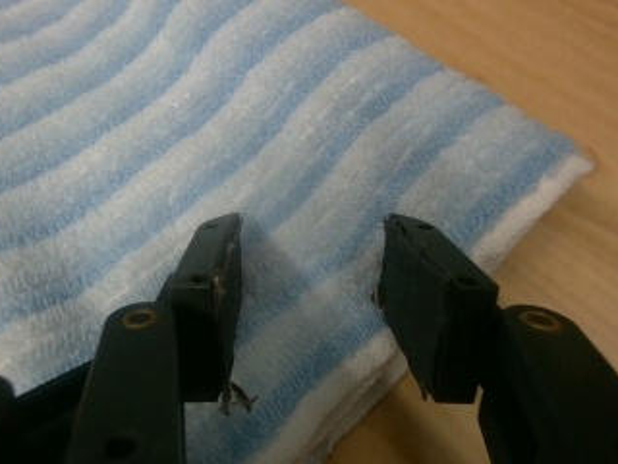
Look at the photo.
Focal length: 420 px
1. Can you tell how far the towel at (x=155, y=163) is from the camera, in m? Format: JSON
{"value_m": 0.119}
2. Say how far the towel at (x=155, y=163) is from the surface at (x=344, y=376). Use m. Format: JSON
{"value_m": 0.078}
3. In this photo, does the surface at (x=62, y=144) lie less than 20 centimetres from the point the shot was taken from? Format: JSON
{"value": true}
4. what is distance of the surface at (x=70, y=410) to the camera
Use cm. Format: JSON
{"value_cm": 6.2}
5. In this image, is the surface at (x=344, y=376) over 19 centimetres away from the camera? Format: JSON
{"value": false}
